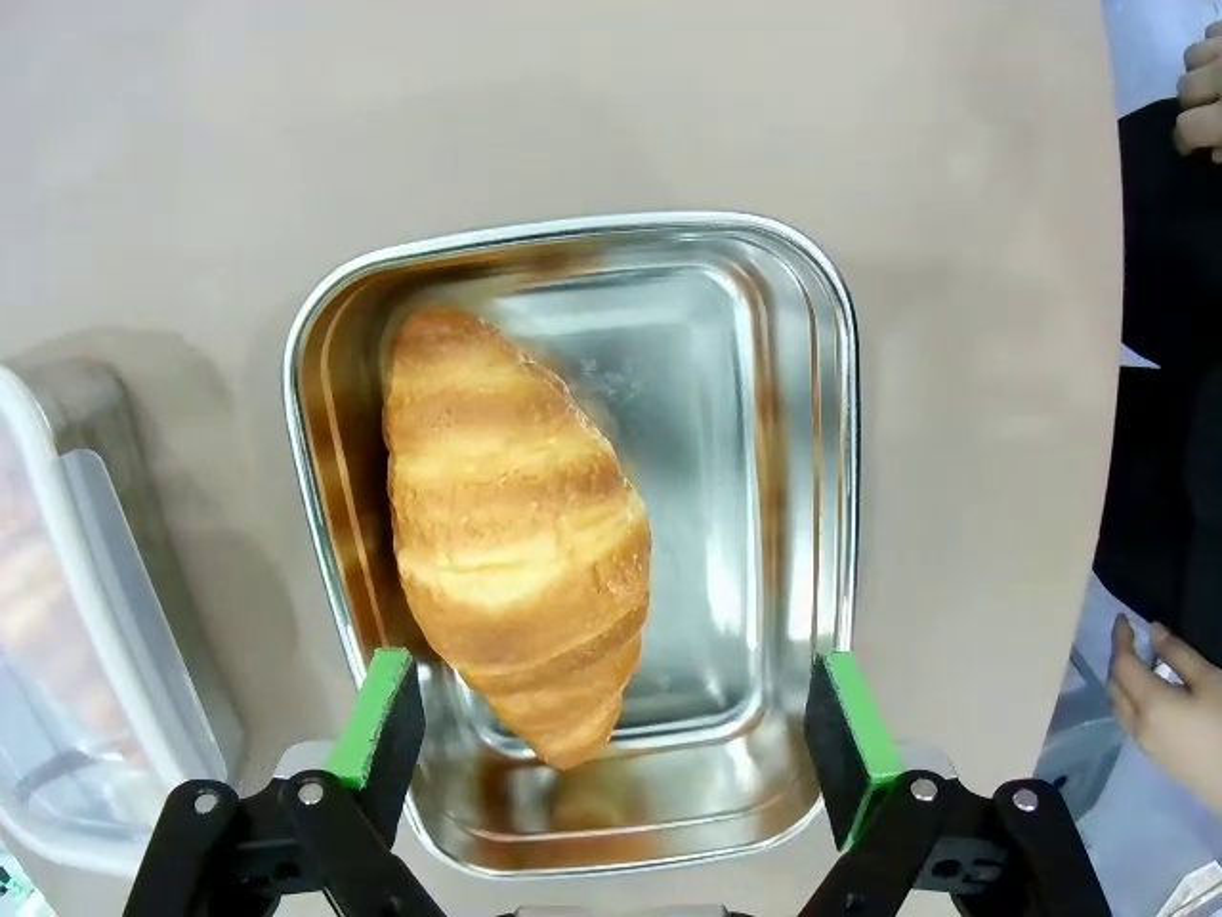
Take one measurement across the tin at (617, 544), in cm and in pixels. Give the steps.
Actual size: about 12.9 cm
Edges: (326, 590), (858, 506)
Apparent size = sqrt((858 - 326)^2 + (590 - 506)^2) = 539 px
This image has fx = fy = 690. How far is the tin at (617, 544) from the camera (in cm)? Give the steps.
Depth = focal length * actual size / apparent size = 690 * 12.9 / 539 = 16.5 cm
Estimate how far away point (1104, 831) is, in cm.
148.3
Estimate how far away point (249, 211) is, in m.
0.179
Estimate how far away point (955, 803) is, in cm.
8.5
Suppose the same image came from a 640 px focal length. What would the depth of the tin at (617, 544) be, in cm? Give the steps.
Depth = focal length * actual size / apparent size = 640 * 12.9 / 539 = 15.3 cm
